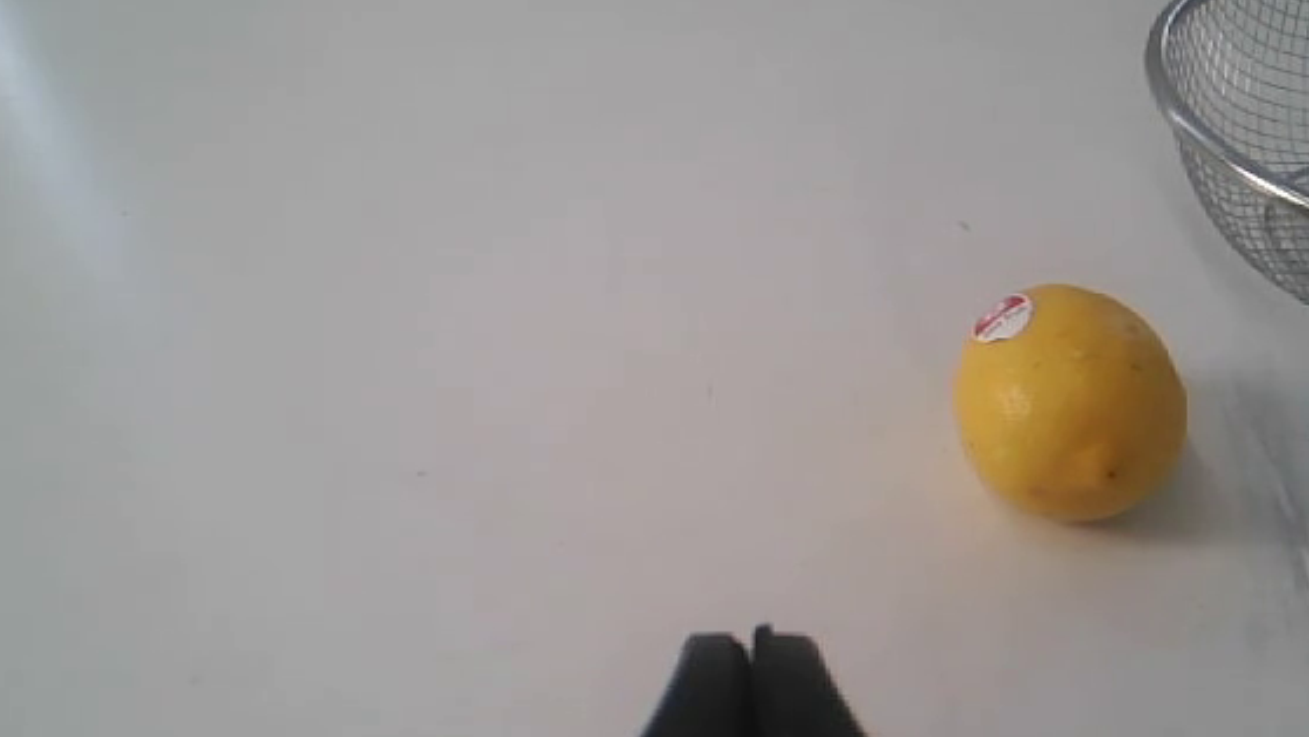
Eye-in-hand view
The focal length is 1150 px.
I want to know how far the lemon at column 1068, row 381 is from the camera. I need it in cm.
26.8 cm
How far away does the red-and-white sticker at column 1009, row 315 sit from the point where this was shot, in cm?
28.7 cm
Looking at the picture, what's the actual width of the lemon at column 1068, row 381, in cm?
5.4 cm
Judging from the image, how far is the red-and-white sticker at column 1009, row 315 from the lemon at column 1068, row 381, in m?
0.027 m
